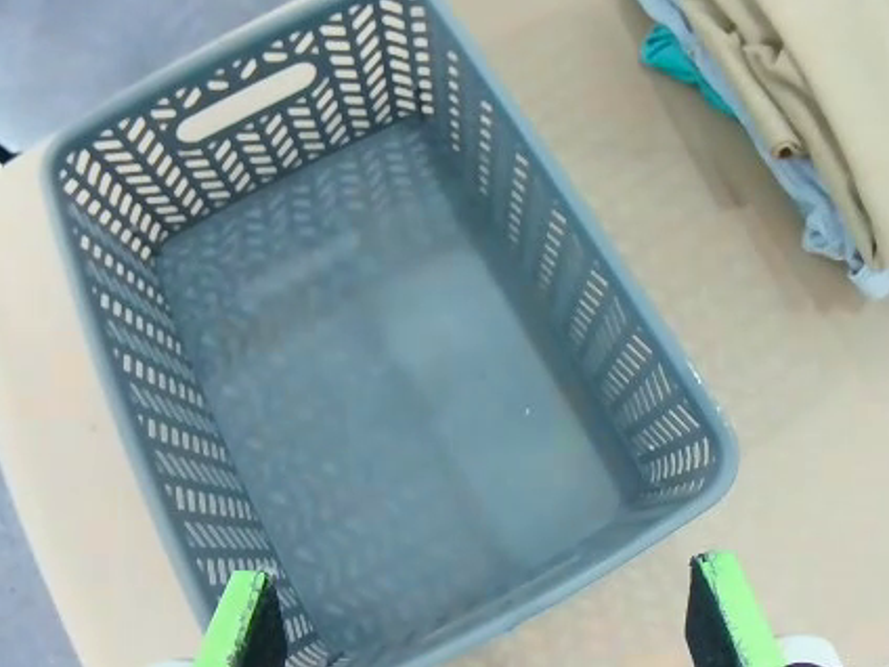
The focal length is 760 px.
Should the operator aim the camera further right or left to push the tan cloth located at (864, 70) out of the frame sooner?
left
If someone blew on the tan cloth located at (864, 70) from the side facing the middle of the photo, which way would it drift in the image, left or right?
right
